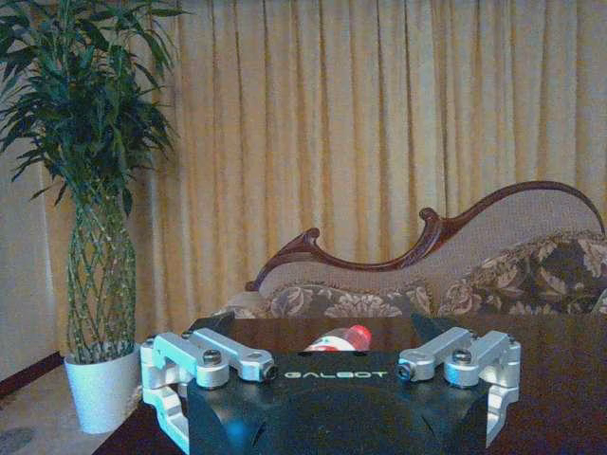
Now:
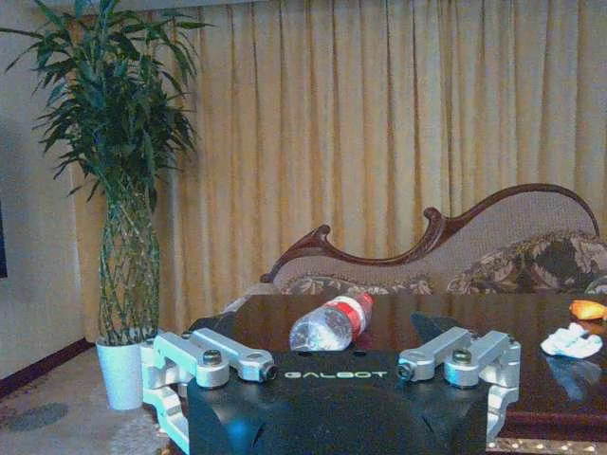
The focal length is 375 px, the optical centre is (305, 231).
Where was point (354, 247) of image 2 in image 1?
[345, 251]
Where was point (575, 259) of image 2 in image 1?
[584, 262]
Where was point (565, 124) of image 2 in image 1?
[565, 119]
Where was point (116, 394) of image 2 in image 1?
[88, 417]
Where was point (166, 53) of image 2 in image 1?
[139, 43]
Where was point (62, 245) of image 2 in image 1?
[31, 252]
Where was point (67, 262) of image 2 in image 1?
[38, 270]
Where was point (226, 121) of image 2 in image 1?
[207, 118]
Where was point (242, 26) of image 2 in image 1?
[223, 15]
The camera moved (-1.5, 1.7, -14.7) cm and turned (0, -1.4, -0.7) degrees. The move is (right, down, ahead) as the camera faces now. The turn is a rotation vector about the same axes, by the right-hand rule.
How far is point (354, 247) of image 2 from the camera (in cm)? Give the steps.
Match in image 1: (345, 251)
Lens distortion: small
With the camera's turn undone = (345, 251) rotated by (0, 1.4, 0.7) degrees = (354, 252)
Parallax in y = 252 - 247 = 5 px, too small to triangulate
Depth: about 249.1 cm
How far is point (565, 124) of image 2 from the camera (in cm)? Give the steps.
Match in image 1: (565, 119)
Lens distortion: small
With the camera's turn undone = (565, 119) rotated by (0, 1.4, 0.7) degrees = (580, 120)
Parallax in x = 580 - 565 = 15 px
Pixels from centre = 580 - 305 = 275 px
Depth = (focal length * move right - pixels from centre * move ahead) / parallax = (375 * (-1.5) - 275 * (-14.7)) / 15 = (-562.5 - (-4042.5)) / 15 = 3480 / 15 = 232.0 cm
